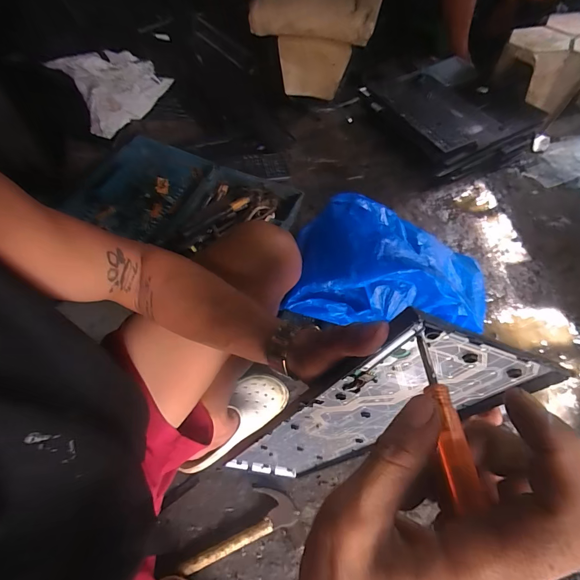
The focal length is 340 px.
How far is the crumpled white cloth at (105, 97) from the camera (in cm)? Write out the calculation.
Opposite edges: (58, 58), (112, 138)
True span: about 33.1 cm
Span in the image = sqrt((112 - 58)^2 + (138 - 58)^2) = 97 px
Depth = focal length * true span / span in the image = 340 * 33.1 / 97 = 116.0 cm
